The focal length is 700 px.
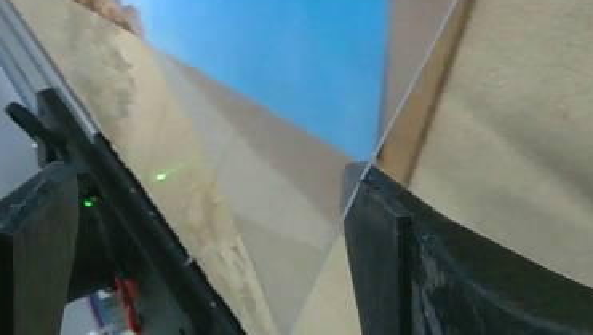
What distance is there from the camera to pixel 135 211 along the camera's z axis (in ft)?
1.198

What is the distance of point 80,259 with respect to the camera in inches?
14.09

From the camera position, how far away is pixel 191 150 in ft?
0.966

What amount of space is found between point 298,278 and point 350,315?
28 millimetres

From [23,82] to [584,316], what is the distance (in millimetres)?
479

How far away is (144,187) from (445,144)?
21.4cm

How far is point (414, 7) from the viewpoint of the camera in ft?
0.547

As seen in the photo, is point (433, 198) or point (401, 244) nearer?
point (401, 244)

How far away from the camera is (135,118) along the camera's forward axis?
337 mm

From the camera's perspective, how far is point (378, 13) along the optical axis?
0.580 feet

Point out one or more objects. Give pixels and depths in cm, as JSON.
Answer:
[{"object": "metal rail", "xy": [55, 109], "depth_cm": 41.5}]

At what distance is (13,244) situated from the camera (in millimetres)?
96

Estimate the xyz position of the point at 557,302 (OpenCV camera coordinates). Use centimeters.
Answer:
(2.7, 1.4, 7.9)

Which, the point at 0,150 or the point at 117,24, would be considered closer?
the point at 117,24

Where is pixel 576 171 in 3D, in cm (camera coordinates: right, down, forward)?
(5.7, 0.0, 14.9)

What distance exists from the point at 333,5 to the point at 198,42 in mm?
81

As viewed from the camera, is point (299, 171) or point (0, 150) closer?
point (299, 171)

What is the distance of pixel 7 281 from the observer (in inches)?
3.74
